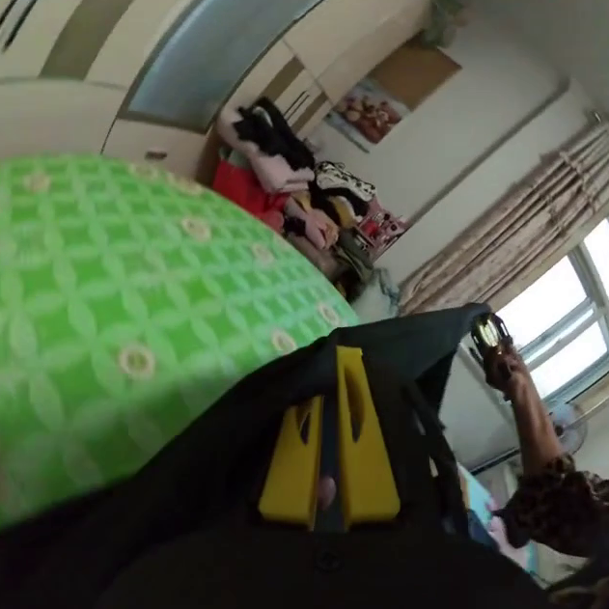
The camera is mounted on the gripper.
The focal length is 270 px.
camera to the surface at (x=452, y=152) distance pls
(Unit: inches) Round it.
84 inches
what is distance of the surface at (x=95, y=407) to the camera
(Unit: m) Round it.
0.27 meters
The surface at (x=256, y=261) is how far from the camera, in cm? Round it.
81 centimeters
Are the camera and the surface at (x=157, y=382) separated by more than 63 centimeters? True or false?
False
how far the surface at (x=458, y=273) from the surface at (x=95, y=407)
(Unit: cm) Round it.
255 centimeters
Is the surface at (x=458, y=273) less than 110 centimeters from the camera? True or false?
False
